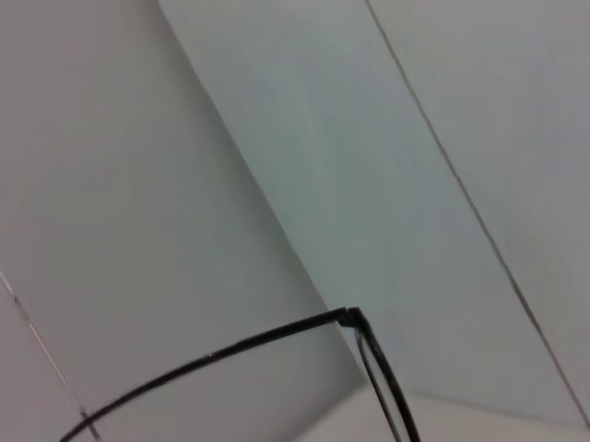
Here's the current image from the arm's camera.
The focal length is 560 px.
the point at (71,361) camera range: 72 centimetres
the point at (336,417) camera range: 83 centimetres
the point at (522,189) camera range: 48 centimetres
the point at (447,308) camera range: 64 centimetres
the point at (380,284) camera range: 72 centimetres
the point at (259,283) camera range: 84 centimetres
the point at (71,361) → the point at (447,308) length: 47 centimetres
